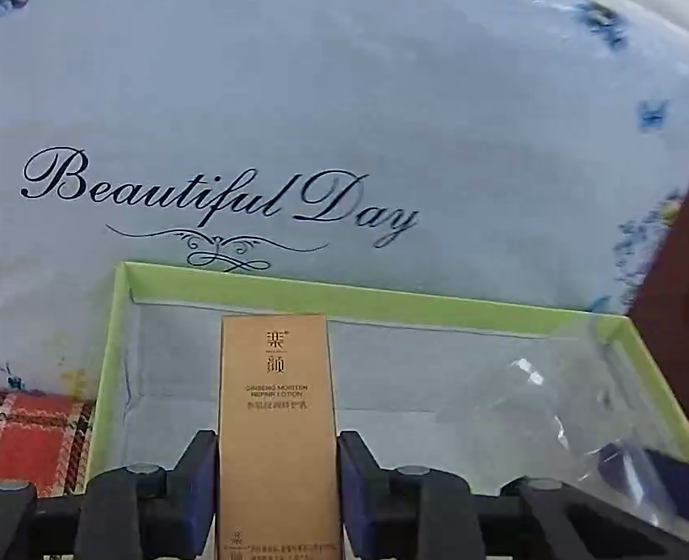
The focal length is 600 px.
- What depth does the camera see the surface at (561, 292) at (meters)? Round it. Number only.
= 0.31
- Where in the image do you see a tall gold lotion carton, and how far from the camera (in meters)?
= (279, 463), 0.13 meters
